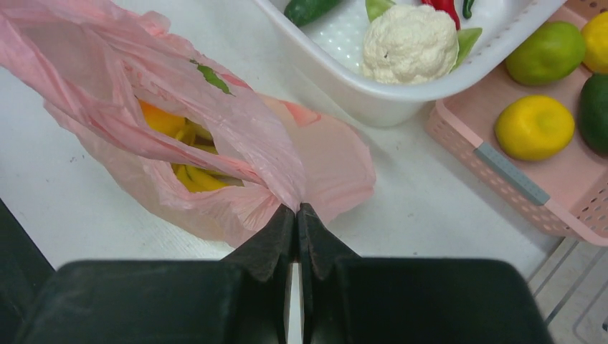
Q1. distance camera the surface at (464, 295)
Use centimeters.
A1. The camera is 3.1 cm from the surface at (464, 295).

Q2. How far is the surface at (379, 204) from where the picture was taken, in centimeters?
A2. Around 39.0 cm.

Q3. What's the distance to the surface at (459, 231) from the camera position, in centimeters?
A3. The depth is 37.5 cm.

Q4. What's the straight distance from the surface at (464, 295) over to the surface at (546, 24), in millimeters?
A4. Around 463 mm.

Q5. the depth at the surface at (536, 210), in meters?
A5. I'd estimate 0.335 m.

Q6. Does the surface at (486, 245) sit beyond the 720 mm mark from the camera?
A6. no

